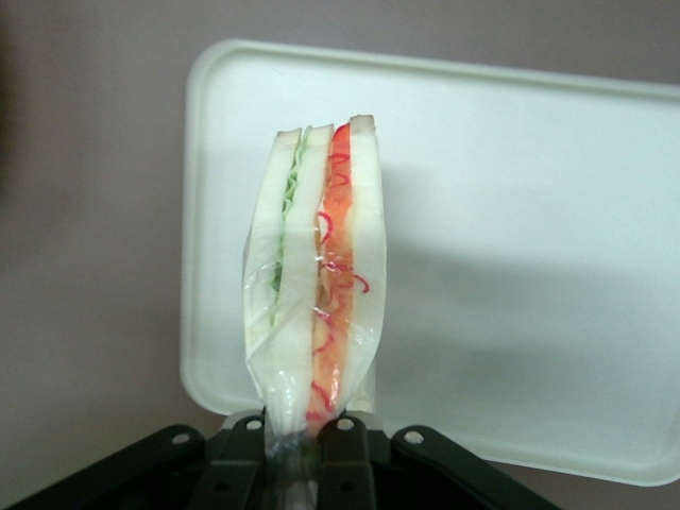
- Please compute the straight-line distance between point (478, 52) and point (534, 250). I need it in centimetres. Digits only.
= 13.2
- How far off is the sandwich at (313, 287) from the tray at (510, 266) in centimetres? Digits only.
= 18.8
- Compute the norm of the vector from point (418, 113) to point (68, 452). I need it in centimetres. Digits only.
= 40.2
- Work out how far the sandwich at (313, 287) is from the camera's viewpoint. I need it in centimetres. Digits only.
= 14.0
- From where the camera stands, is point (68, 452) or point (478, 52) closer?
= point (478, 52)
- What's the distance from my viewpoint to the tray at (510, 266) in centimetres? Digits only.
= 28.1
